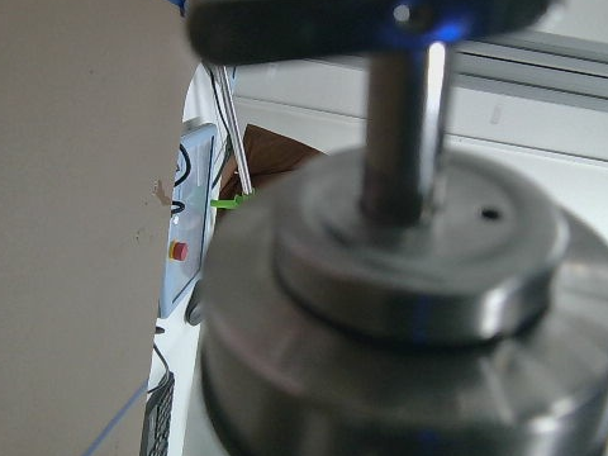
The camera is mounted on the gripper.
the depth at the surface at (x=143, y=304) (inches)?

23.3 in

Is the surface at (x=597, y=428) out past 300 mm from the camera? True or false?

false

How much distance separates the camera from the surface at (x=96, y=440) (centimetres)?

53.8 cm

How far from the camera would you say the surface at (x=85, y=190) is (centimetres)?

41.3 cm

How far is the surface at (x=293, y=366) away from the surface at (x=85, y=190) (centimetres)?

34.0 cm

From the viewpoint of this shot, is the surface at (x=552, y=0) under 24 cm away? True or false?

true

